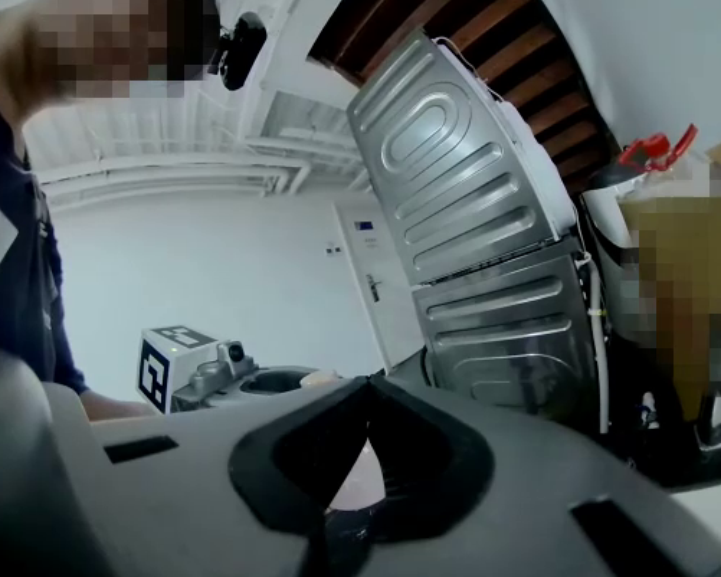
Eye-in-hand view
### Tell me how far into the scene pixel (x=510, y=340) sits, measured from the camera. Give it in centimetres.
around 51.8 centimetres

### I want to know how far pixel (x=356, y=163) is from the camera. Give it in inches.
around 91.1 inches

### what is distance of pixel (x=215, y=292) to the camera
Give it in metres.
around 1.622 metres

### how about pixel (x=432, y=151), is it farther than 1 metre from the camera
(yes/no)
no

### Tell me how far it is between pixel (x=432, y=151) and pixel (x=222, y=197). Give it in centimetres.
around 200.8 centimetres

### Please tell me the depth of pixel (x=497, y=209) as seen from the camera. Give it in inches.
around 18.3 inches

